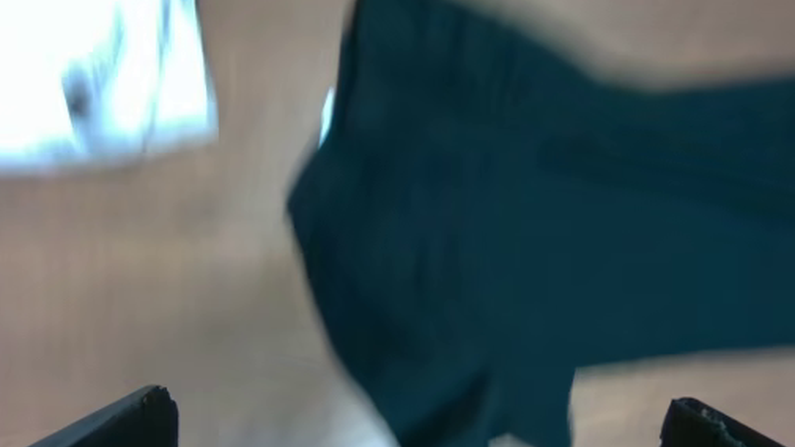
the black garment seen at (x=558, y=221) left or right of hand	Right.
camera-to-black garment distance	0.474 m.
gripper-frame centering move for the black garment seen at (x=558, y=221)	Right: 0.126 m and down: 0.124 m.
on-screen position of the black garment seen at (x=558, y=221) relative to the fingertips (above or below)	Above.
